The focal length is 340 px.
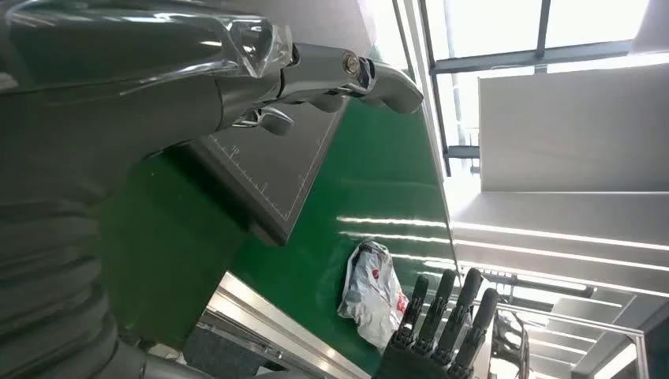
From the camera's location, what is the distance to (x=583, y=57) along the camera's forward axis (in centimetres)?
291.8

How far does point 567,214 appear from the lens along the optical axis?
162.22 inches

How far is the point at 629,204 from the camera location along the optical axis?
384.4 centimetres

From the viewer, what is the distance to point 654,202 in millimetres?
3745

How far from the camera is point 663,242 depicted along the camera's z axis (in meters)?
3.710

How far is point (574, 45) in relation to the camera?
298.1 centimetres

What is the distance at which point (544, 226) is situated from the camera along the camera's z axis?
4.231 m
